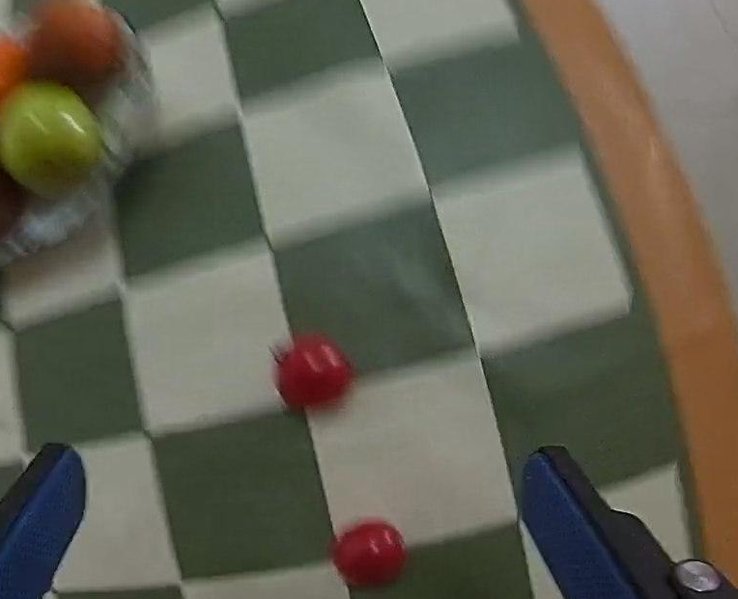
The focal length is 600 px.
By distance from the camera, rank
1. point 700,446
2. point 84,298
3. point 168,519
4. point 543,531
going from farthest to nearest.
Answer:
1. point 84,298
2. point 168,519
3. point 700,446
4. point 543,531

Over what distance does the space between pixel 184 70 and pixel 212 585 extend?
27.7 centimetres

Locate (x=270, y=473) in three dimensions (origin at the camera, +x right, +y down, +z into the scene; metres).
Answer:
(-0.044, 0.080, 0.263)

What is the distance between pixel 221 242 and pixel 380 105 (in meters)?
0.106

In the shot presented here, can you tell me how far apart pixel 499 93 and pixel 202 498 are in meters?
0.247

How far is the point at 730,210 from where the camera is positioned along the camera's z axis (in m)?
0.964

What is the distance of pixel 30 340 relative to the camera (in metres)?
0.292

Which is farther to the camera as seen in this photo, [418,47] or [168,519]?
[418,47]

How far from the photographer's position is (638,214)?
0.861 ft

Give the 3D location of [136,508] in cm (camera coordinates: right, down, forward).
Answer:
(-11.3, 10.5, 26.7)

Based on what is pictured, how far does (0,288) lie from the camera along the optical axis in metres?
0.301

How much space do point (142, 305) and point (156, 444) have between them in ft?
0.233

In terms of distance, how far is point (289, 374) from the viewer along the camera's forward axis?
0.822 feet

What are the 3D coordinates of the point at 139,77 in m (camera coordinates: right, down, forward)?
(-0.120, -0.119, 0.285)

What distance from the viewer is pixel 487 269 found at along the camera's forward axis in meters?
0.268

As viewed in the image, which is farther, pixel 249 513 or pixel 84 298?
pixel 84 298

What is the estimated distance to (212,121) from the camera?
30.3 cm

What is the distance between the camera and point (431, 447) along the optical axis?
0.840 ft

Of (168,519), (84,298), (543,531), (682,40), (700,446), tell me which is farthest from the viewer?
(682,40)

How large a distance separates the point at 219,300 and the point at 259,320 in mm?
23

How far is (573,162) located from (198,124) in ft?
0.643

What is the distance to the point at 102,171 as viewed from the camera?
11.07 inches

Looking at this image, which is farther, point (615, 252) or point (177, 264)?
point (177, 264)
